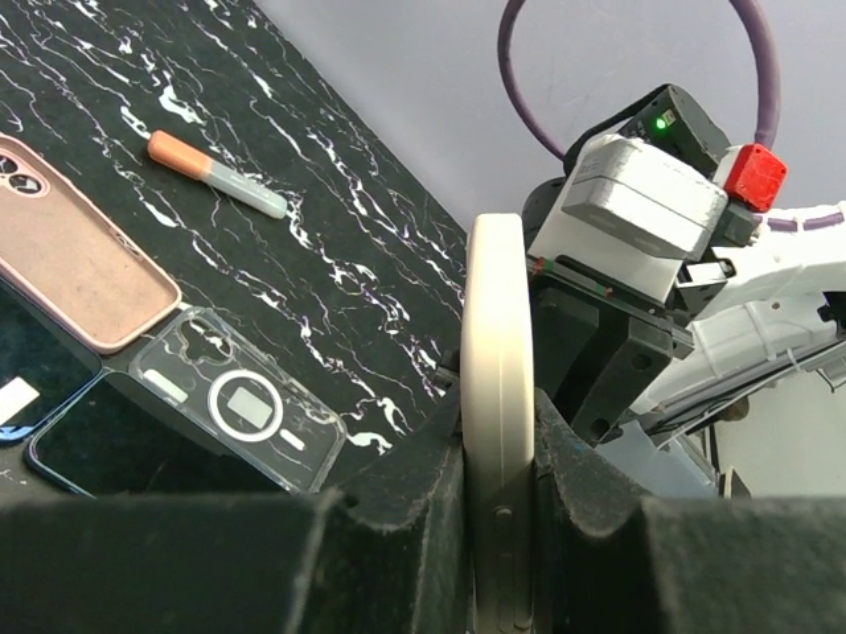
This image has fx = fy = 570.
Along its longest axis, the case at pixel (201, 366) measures 0.152 m.
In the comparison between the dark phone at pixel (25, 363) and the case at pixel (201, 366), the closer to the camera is the dark phone.
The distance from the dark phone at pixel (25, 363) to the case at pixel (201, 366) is 0.100 m.
